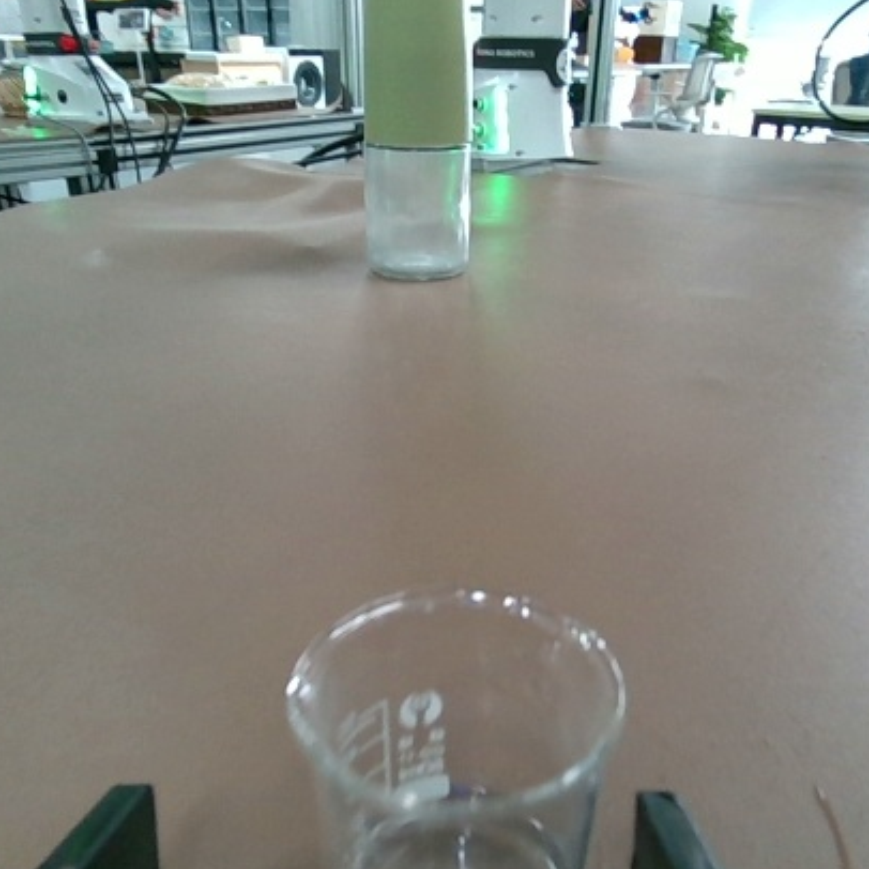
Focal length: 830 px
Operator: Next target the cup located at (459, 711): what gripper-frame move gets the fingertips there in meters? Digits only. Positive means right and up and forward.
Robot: +0.012, +0.006, +0.036
